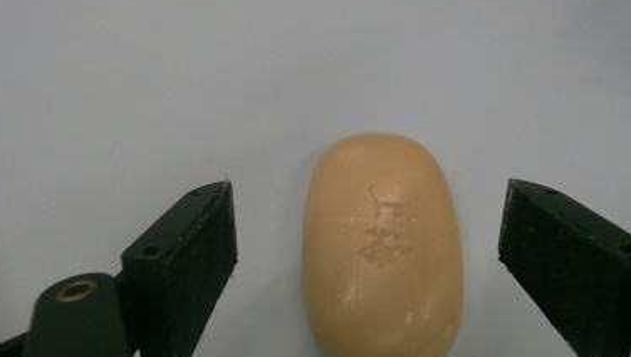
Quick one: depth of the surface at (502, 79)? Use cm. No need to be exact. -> Close to 19 centimetres.
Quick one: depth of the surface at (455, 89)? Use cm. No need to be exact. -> Close to 19 centimetres.
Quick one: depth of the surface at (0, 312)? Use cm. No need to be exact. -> Close to 15 centimetres.
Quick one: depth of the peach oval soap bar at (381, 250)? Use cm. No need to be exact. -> Close to 12 centimetres.
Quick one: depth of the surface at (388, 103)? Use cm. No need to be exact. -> Close to 18 centimetres.
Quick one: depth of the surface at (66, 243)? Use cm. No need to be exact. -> Close to 16 centimetres.
